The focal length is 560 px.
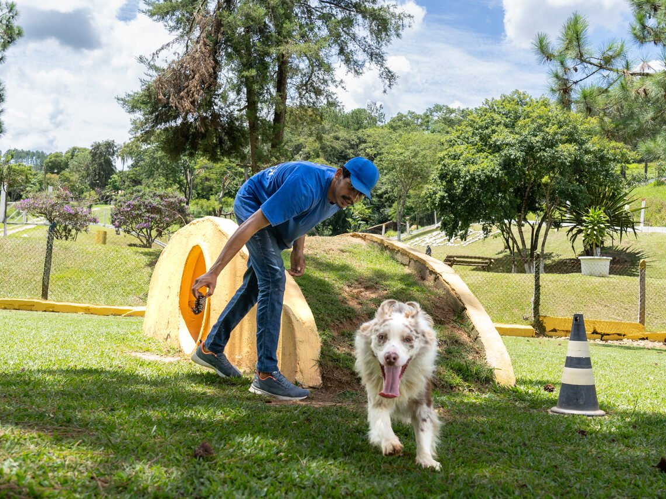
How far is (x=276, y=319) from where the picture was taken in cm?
453

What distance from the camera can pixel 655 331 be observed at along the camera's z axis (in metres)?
13.7

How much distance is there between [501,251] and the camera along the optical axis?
35.0m

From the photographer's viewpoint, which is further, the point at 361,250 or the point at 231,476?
the point at 361,250

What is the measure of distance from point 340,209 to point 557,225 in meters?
25.6

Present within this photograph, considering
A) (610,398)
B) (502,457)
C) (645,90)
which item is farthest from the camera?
(645,90)

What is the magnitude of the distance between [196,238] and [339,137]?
63165mm

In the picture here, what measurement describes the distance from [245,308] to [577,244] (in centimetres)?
3069

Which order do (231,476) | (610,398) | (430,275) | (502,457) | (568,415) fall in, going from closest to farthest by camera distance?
1. (231,476)
2. (502,457)
3. (568,415)
4. (610,398)
5. (430,275)

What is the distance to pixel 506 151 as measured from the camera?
25307 mm

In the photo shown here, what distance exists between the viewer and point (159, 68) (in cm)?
1769

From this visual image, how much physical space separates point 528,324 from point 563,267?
1458 cm

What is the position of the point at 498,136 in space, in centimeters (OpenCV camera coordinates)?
(810, -555, 2736)

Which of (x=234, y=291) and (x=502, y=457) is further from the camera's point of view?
(x=234, y=291)

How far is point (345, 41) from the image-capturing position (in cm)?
1739

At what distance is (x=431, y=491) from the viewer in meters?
2.78

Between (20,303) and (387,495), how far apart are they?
523 inches

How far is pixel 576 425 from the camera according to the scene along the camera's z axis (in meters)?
4.20

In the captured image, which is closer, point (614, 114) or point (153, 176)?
point (614, 114)

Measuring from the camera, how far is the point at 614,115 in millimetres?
13091

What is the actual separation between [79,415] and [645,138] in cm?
1333

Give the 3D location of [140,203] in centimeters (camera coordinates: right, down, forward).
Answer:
(-826, -196, 2437)

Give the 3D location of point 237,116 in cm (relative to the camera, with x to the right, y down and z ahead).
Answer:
(-307, -430, 1825)
